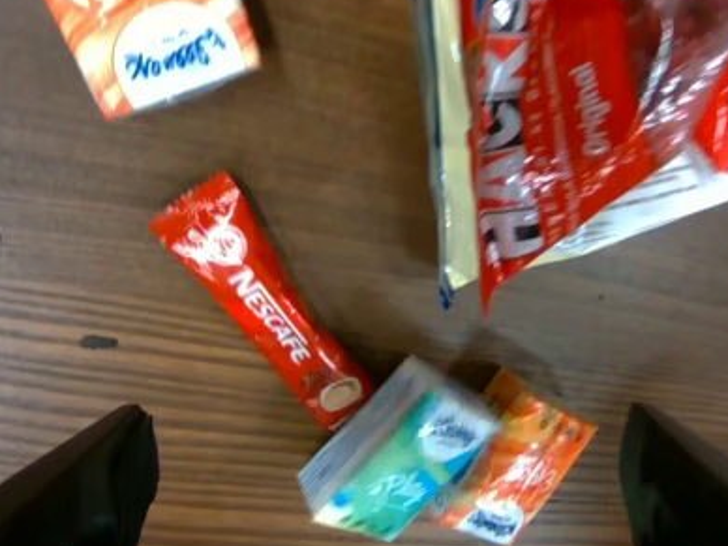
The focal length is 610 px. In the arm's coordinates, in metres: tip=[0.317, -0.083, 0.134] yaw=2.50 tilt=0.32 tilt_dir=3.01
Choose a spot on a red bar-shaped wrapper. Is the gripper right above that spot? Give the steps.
Red bar-shaped wrapper: at (207, 229)
Where the gripper would land: (277, 198)
Offset right in the image ≈ -0.026 m
Offset up in the image ≈ -0.006 m
Image right, in the arm's axes = (cos(yaw), sin(yaw)) = (cos(2.50), sin(2.50)) = (-0.801, 0.598)
Image up, in the arm's axes = (-sin(yaw), cos(yaw)) = (-0.598, -0.801)
Move = offset right × image right + offset up × image up = -0.026 × (-0.801, 0.598) + (-0.006) × (-0.598, -0.801) = (0.024, -0.011) m
New position = tip + move = (0.317, -0.083) + (0.024, -0.011) = (0.341, -0.094) m
Distance to move = √(0.024² + (-0.011)²) = 0.026 m
Lined up (within 0.02 m)? 0.026 ≥ 0.02, so no
